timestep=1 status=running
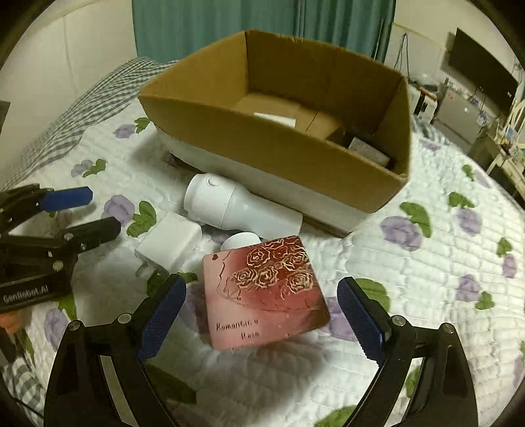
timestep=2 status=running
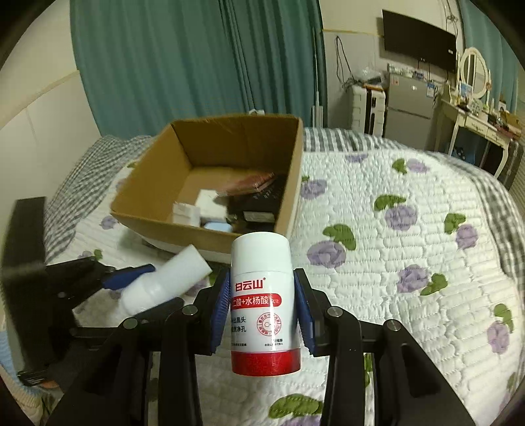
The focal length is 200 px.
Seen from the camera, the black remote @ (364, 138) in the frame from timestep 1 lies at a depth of 5 inches.
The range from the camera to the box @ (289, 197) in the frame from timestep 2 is 8 inches.
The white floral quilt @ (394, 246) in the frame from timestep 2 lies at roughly 8 inches from the camera.
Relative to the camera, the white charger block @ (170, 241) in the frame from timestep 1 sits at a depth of 6 inches.
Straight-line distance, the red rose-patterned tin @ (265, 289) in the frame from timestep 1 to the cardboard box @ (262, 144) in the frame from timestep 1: 3 inches.
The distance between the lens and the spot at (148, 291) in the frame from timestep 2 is 6 inches.
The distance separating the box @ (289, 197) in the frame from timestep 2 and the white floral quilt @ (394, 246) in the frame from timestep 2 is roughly 6 inches.
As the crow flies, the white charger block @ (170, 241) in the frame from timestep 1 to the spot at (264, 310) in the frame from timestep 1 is 4 inches.
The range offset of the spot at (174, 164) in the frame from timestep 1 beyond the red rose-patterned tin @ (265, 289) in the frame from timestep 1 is 4 inches.
